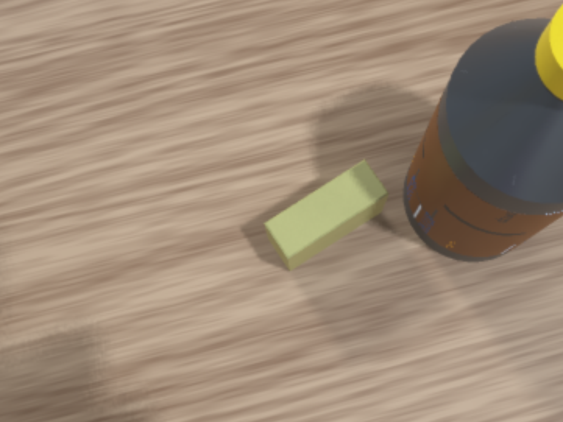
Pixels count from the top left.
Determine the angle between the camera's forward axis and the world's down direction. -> 14°
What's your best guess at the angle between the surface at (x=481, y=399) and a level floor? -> 0°
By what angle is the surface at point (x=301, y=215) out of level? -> 0°
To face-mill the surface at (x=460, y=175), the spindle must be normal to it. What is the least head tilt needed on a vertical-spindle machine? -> 90°
